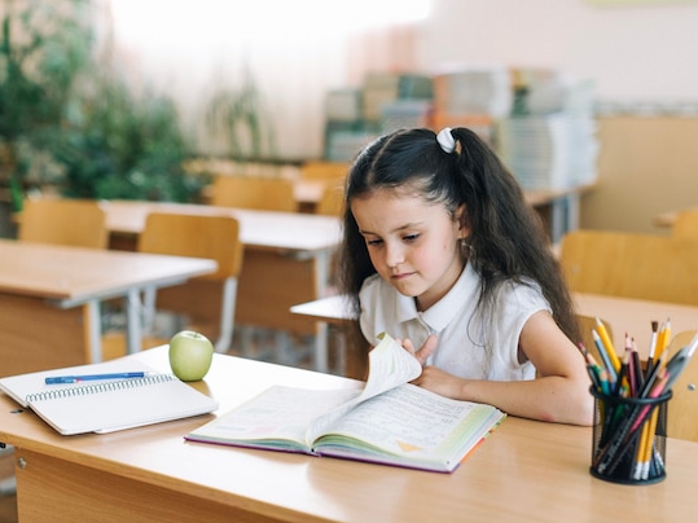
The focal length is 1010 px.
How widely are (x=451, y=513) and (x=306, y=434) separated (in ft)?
0.85

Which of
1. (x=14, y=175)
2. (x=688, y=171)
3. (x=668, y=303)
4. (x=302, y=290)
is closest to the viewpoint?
(x=668, y=303)

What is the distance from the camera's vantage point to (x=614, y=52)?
4573 mm

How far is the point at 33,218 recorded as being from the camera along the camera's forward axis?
11.4ft

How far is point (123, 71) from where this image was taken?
601cm

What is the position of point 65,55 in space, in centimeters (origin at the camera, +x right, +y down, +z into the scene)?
(-150, -109, 537)

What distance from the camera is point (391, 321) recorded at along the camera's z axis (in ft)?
5.80

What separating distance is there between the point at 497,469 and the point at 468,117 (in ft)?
11.0

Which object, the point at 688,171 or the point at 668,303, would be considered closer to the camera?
the point at 668,303

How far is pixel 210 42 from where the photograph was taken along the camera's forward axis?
5810 millimetres

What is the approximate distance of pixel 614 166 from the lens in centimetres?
470

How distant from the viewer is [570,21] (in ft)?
15.3

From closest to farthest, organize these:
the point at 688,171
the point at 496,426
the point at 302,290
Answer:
1. the point at 496,426
2. the point at 302,290
3. the point at 688,171

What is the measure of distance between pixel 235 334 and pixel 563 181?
1621 millimetres

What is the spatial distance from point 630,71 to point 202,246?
230cm

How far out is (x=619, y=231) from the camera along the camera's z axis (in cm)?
473

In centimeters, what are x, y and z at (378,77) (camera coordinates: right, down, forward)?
(15, -91, 502)

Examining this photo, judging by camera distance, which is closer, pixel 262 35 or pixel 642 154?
pixel 642 154

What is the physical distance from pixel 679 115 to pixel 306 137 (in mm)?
2023

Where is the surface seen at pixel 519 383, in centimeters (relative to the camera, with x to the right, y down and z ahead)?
(25, 18, 146)

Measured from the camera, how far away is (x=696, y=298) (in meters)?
2.51

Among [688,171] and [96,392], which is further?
[688,171]

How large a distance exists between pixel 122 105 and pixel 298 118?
39.4 inches
